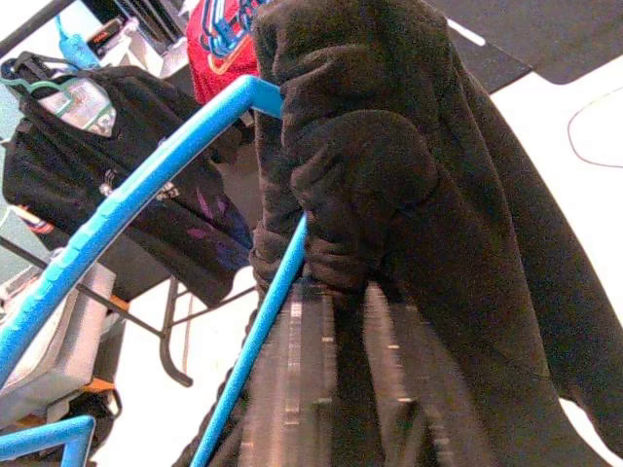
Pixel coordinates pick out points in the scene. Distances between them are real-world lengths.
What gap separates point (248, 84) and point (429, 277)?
0.068 metres

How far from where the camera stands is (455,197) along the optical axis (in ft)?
0.331

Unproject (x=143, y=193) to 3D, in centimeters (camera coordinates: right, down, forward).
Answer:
(-3.3, -0.6, 7.6)

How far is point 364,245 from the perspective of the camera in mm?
93

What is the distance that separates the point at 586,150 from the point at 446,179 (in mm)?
1014

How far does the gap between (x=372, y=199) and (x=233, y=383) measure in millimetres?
74

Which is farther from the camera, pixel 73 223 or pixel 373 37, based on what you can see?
pixel 73 223

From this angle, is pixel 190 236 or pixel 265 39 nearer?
pixel 265 39

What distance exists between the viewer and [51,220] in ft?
2.474

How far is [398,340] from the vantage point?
0.076 meters

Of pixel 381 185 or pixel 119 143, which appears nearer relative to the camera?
pixel 381 185

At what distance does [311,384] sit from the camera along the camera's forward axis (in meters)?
0.066

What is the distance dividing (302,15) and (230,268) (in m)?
0.897

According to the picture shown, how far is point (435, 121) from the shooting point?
0.342 ft

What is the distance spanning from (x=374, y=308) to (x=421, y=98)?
55mm

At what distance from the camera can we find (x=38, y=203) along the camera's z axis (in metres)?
0.738

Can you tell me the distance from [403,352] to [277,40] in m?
0.074

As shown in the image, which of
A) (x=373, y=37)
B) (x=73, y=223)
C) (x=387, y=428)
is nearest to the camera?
(x=387, y=428)

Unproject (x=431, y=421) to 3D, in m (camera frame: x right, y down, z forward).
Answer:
(0.019, 0.031, 0.061)

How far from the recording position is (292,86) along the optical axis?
0.087 m

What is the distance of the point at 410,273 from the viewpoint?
0.346 feet

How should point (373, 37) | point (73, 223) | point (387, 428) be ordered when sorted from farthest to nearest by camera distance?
point (73, 223) > point (373, 37) > point (387, 428)

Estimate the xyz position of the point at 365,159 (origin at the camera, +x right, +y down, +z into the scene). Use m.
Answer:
(0.012, -0.015, 0.087)
